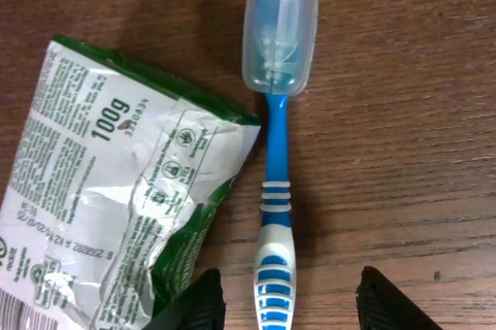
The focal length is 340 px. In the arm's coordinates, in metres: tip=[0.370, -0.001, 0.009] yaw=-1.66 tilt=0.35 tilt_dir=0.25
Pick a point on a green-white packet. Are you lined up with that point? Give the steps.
Green-white packet: at (135, 141)
Spot straight below the gripper: (291, 285)
Gap right in the picture ≈ -0.036 m
Gap up in the picture ≈ 0.041 m
Picture right, in the arm's axes = (cos(yaw), sin(yaw)) = (cos(-1.66), sin(-1.66)) = (-0.089, -0.996)
Picture up, in the arm's axes = (-sin(yaw), cos(yaw)) = (0.996, -0.089)
Move = gap right * picture right + gap up * picture up = -0.036 * (-0.089, -0.996) + 0.041 * (0.996, -0.089) = (0.044, 0.032) m
New position = tip + move = (0.370, -0.001) + (0.044, 0.032) = (0.414, 0.031) m
Distance to move = sqrt(0.044^2 + 0.032^2) = 0.054 m
Lined up (within 0.02 m)? 0.054 >= 0.02, so no
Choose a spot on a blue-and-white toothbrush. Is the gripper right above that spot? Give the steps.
Blue-and-white toothbrush: at (283, 0)
Spot straight below the gripper: (291, 285)
Gap right in the picture ≈ -0.003 m
Gap up in the picture ≈ 0.076 m
Picture right, in the arm's axes = (cos(yaw), sin(yaw)) = (cos(-1.66), sin(-1.66)) = (-0.089, -0.996)
Picture up, in the arm's axes = (-sin(yaw), cos(yaw)) = (0.996, -0.089)
Move = gap right * picture right + gap up * picture up = -0.003 * (-0.089, -0.996) + 0.076 * (0.996, -0.089) = (0.076, -0.004) m
New position = tip + move = (0.370, -0.001) + (0.076, -0.004) = (0.446, -0.005) m
Distance to move = sqrt(0.076^2 + (-0.004)^2) = 0.076 m
Lined up (within 0.02 m)? 0.076 >= 0.02, so no
